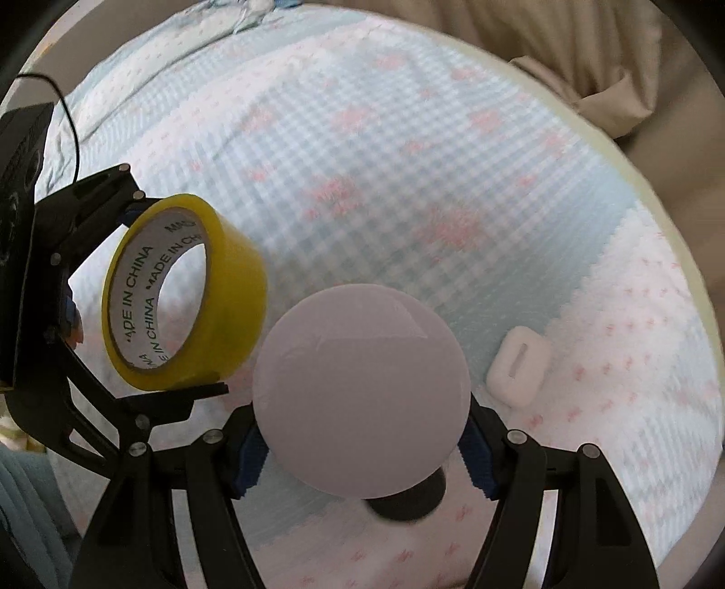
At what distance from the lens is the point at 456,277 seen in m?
0.211

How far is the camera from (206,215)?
0.326ft

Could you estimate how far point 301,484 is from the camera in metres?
0.179

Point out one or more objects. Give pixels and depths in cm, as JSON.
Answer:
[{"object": "tape", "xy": [181, 295], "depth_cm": 22.4}, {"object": "jar", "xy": [360, 390], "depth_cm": 7.5}]

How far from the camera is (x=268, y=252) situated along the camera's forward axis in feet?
0.747

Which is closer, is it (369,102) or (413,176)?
(413,176)

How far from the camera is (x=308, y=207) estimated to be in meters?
0.236

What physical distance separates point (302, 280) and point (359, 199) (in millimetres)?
88

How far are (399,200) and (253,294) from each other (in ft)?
0.545

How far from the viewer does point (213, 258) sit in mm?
95

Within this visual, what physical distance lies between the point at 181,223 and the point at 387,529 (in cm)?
25.1

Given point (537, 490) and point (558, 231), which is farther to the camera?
point (558, 231)

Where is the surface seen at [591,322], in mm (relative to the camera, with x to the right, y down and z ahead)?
(209, 14, 191)

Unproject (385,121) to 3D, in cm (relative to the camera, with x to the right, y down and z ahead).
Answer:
(2.5, -20.5, 25.8)

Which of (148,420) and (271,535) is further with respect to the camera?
(271,535)

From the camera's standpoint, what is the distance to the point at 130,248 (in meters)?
0.114

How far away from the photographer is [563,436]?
170 millimetres

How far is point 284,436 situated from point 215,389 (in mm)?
63
